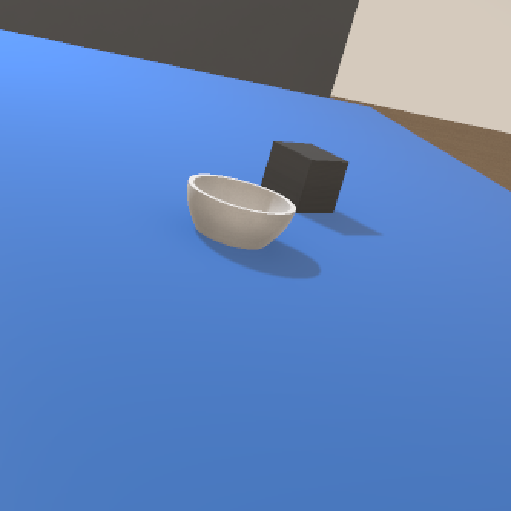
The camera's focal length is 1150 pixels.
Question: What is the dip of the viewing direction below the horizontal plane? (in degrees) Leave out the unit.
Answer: 17

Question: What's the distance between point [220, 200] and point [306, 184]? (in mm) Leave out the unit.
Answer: 116

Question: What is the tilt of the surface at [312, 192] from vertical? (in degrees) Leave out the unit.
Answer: 0

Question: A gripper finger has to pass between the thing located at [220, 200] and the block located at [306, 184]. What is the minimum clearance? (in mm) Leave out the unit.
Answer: 60

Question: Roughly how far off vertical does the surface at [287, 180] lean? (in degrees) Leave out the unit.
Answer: 0

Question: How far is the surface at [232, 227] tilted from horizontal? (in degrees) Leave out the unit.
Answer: 66

